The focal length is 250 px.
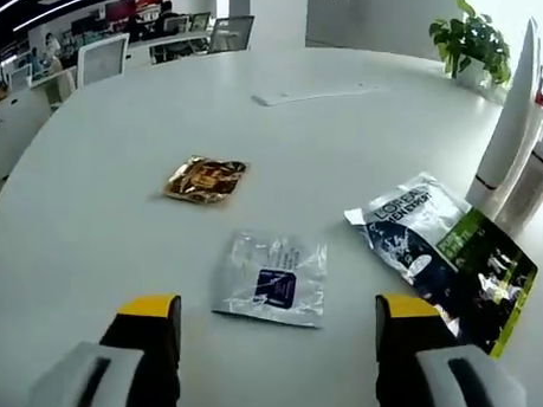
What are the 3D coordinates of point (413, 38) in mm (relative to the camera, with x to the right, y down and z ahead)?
(1468, -1686, 1856)

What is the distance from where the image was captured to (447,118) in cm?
35.6

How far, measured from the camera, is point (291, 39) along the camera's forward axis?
2.401 m

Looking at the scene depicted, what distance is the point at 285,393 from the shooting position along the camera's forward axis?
9.5 centimetres

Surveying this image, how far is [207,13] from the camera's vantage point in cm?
270.9

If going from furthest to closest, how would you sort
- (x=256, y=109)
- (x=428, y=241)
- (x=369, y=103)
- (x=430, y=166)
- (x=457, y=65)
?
(x=457, y=65) → (x=369, y=103) → (x=256, y=109) → (x=430, y=166) → (x=428, y=241)

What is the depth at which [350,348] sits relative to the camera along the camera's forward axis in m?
0.111

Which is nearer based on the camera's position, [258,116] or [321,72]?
[258,116]

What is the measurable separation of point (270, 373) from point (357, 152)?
0.224m

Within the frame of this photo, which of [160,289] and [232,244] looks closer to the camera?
[160,289]

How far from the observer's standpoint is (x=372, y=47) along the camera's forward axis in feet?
7.707

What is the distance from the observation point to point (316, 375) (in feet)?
0.334

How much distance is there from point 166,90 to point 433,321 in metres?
0.530

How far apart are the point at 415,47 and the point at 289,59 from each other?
224.1 cm

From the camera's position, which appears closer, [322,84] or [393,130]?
[393,130]

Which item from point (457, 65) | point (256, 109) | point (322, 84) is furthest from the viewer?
point (457, 65)

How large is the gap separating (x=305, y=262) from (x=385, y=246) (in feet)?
0.185

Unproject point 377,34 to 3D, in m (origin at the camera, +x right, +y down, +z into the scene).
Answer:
(1.213, -1.912, 2.190)

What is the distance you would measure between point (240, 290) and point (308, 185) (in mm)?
109

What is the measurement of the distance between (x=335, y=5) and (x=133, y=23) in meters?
3.278

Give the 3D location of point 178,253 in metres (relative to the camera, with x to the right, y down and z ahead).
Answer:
(-0.063, 0.034, 0.158)

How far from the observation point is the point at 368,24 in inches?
87.20

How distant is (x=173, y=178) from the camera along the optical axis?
0.215m
